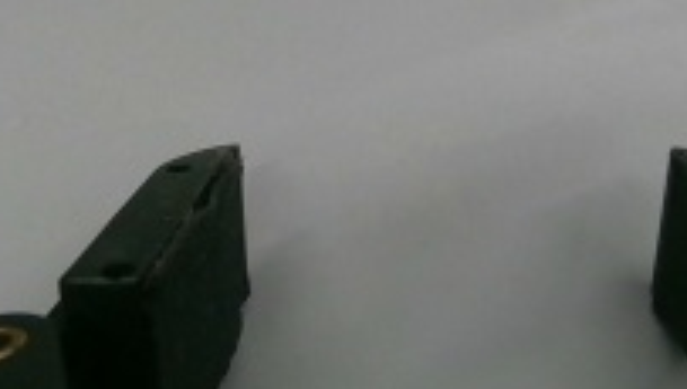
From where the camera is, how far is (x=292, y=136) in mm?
127

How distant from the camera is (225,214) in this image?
0.09 m

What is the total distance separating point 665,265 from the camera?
9.7 cm

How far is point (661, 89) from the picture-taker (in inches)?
5.02

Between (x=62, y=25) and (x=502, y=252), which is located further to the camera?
(x=62, y=25)

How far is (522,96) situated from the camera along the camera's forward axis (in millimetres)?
128

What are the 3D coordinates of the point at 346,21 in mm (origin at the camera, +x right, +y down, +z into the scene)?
(1, -33, 139)

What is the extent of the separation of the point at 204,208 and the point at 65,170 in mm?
53

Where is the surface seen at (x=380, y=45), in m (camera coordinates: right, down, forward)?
(0.007, -0.028, 0.136)

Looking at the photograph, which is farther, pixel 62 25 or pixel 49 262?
pixel 62 25

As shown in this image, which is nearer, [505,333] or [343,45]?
[505,333]

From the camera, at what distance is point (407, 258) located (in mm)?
116

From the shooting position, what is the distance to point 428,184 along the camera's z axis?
121mm

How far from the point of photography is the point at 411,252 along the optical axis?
0.381ft

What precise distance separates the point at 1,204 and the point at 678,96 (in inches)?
4.62

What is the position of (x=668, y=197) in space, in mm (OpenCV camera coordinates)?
(41, 0, 90)

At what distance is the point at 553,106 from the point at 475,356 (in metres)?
0.05

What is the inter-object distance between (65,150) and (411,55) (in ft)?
0.21

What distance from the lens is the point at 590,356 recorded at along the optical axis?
107 mm

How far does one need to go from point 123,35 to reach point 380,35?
0.160 feet
